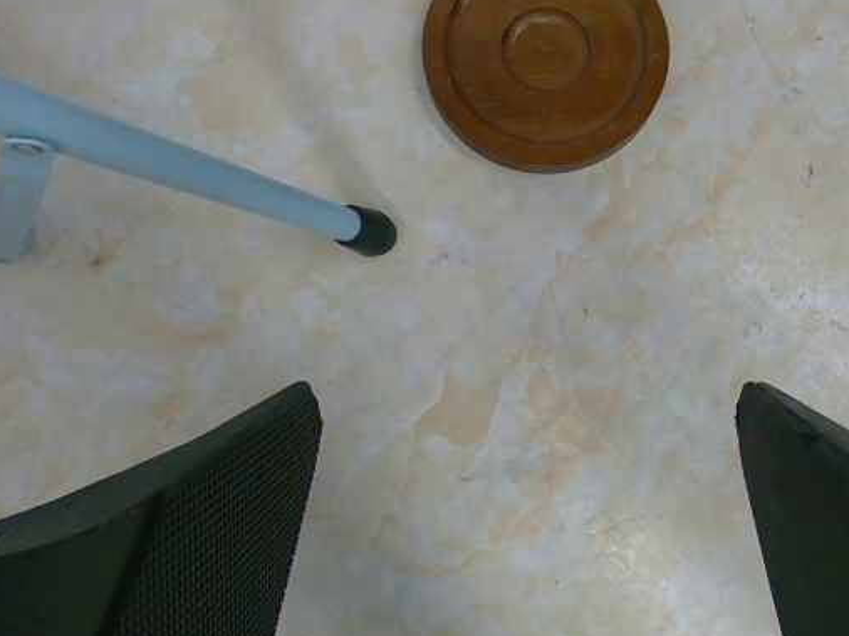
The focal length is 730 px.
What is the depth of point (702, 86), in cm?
33.2
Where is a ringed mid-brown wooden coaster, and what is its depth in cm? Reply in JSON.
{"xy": [547, 31], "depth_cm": 32.6}
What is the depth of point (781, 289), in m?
0.32
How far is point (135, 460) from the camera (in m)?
0.30
